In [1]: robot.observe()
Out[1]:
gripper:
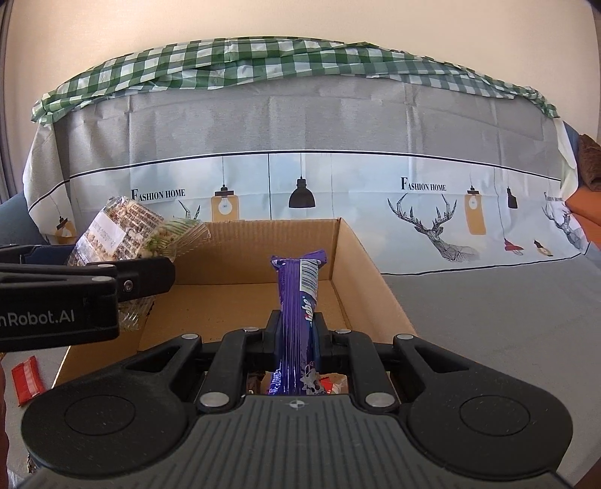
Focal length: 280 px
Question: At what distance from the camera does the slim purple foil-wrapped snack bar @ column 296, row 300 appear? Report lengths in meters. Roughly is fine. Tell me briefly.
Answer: I'd say 0.13m.

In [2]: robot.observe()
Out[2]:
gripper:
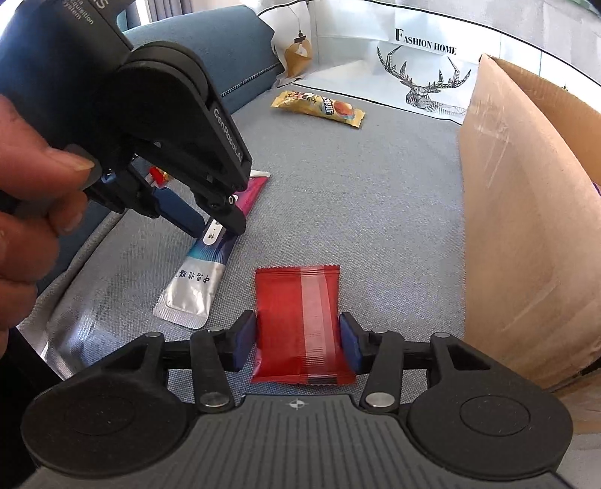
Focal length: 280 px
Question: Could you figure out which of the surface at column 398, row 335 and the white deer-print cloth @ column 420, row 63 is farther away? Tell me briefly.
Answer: It's the white deer-print cloth @ column 420, row 63.

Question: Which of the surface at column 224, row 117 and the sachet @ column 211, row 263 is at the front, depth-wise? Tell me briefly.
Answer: The surface at column 224, row 117 is closest.

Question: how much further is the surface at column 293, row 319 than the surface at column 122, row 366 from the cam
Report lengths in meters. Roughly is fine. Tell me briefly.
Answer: Around 0.06m, I think.

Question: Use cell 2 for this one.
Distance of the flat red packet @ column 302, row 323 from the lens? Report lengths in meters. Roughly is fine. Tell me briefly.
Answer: Around 0.13m.

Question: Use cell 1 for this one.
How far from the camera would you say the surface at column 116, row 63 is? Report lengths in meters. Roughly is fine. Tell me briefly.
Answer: Approximately 0.45m.

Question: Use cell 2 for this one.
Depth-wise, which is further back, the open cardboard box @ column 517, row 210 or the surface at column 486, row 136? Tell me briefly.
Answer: I think the surface at column 486, row 136.

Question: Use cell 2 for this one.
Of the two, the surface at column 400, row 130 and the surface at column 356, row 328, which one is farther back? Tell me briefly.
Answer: The surface at column 400, row 130 is the more distant one.

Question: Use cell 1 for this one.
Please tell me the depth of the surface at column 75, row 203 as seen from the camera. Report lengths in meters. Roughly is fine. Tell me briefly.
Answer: About 0.50m from the camera.

